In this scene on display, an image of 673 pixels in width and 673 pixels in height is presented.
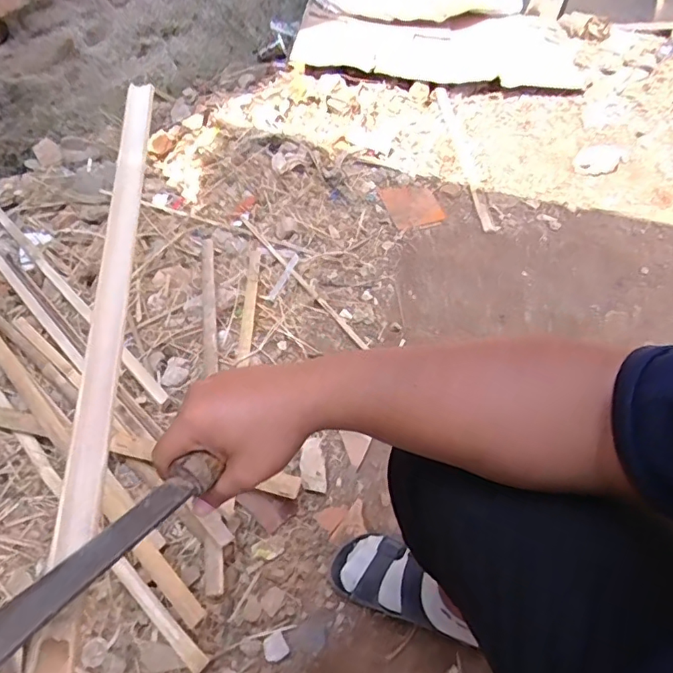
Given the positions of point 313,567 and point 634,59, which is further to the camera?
point 634,59

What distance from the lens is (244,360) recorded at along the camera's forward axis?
0.975 meters

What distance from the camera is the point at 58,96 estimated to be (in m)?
1.390

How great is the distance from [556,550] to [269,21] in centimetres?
180.8

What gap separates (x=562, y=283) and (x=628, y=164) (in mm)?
588

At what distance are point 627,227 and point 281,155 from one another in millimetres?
845

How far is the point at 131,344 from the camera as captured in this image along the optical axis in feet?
3.304

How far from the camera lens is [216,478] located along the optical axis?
1.275 ft

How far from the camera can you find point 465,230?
119.4 cm

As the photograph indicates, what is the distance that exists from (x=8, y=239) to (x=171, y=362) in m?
0.577

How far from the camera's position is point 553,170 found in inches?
54.43

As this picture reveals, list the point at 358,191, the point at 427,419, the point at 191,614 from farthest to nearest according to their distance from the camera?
the point at 358,191, the point at 191,614, the point at 427,419

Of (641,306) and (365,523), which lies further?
(641,306)

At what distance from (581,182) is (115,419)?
1231mm

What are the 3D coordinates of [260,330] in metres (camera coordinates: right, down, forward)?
(-0.147, -0.012, 1.019)

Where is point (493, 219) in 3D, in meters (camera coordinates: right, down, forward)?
(0.368, -0.274, 1.234)

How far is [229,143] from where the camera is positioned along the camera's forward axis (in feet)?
4.604

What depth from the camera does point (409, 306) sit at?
3.492 ft

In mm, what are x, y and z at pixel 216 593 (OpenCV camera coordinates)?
(-171, 365, 751)

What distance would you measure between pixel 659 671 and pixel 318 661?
494 mm

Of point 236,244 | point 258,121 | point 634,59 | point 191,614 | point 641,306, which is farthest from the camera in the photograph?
point 634,59

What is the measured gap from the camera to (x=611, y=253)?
112.6cm

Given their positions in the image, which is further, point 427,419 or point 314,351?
point 314,351
